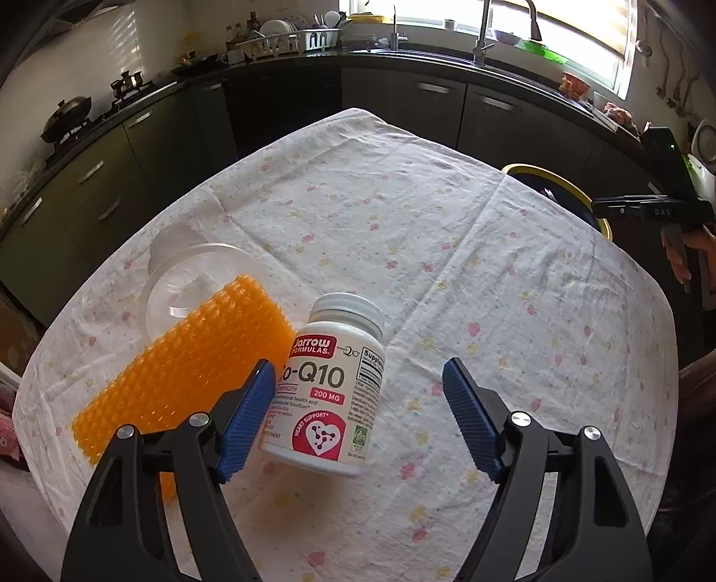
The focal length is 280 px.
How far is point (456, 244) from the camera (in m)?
0.211
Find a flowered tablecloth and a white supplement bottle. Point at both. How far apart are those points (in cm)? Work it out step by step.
Flowered tablecloth: at (402, 223), depth ≈ 22.4 cm
White supplement bottle: at (326, 384), depth ≈ 10.2 cm
Difference across the image ≈ 10.7 cm
Depth difference = 22.4 − 10.2 = 12.2 cm
Total distance = √(difference across the image² + depth difference²) = √(10.7² + 12.2²) = 16.2 cm
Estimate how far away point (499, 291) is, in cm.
18.4
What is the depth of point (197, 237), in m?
0.212
